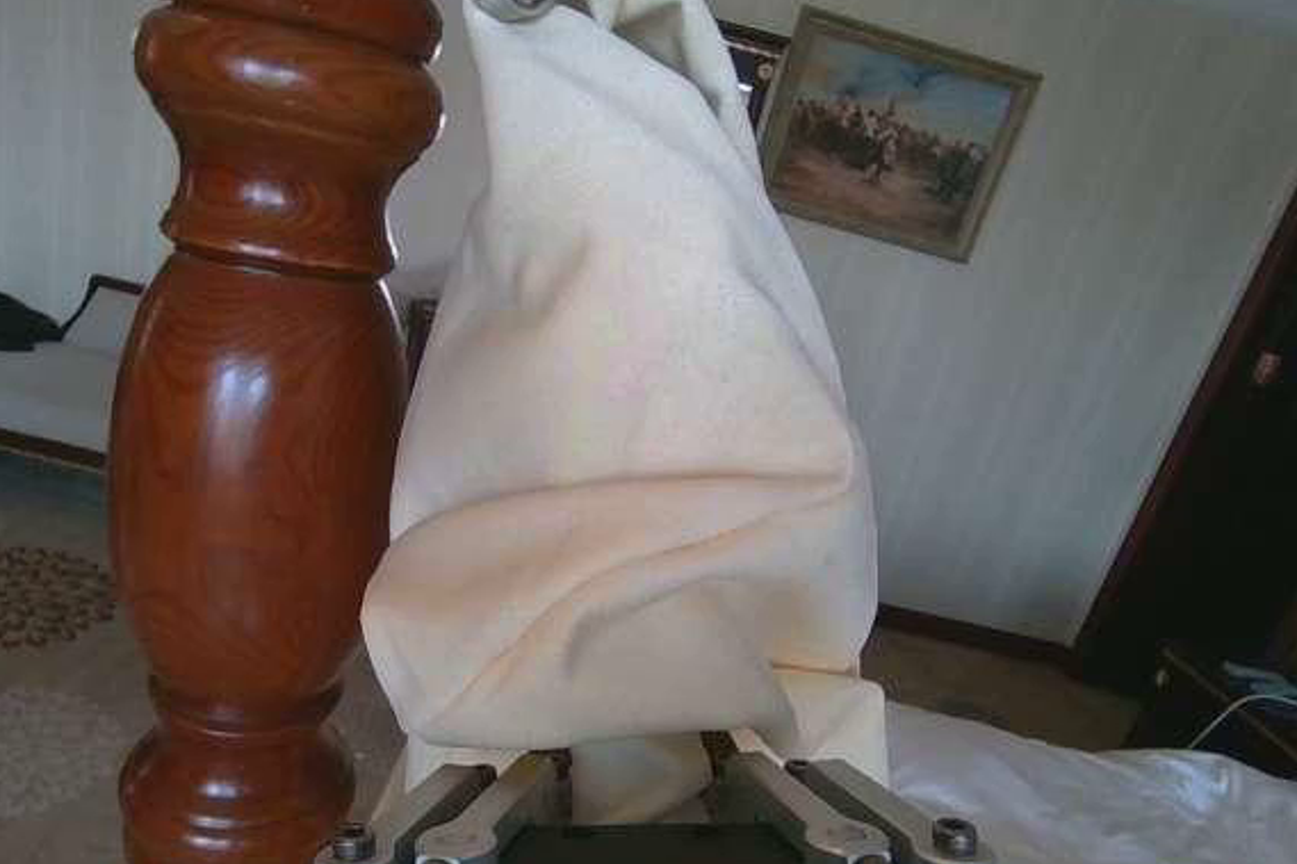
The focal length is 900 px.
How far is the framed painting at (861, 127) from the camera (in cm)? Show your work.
True span ≈ 80.8 cm
Edges: (776, 101), (1002, 171)
Span in the image = sqrt((1002 - 776)^2 + (171 - 101)^2) = 237 px
Depth = focal length * true span / span in the image = 900 * 80.8 / 237 = 306.8 cm
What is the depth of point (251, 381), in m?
0.222
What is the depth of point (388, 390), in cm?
24.8
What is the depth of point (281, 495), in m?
0.233
